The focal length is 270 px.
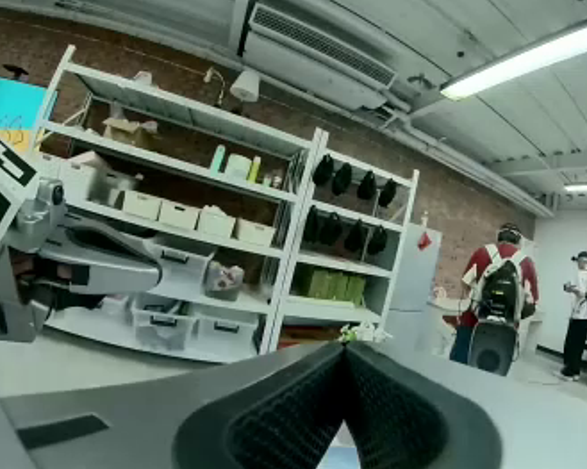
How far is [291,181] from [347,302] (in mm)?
1241

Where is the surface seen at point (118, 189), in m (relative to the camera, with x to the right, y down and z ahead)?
(-1.223, -0.284, 1.760)

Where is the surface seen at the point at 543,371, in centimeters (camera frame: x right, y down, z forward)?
(323.9, 198.8, 251.6)

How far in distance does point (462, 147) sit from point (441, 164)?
559mm

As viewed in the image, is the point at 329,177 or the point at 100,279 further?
the point at 329,177

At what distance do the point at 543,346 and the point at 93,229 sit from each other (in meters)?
5.817

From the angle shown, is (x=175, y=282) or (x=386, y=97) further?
(x=386, y=97)

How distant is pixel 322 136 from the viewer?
2.021 meters

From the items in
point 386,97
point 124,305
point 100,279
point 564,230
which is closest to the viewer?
point 100,279

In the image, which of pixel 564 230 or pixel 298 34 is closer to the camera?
pixel 298 34

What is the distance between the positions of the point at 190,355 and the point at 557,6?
11.228 ft

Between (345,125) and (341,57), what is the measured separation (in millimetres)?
942

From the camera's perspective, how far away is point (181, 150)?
235.8cm

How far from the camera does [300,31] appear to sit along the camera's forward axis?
1.778 metres

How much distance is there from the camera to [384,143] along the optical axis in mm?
2957

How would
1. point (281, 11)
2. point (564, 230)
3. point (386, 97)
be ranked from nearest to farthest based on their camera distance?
point (281, 11)
point (386, 97)
point (564, 230)

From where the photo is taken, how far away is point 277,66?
7.284ft

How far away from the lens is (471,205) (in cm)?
345.0

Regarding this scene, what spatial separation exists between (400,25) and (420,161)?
1.840 meters

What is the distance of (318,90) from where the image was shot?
2432 mm

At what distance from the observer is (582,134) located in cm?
179.7

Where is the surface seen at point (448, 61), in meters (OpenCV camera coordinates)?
(1.302, -1.506, 1.806)

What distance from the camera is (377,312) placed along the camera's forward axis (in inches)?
94.91
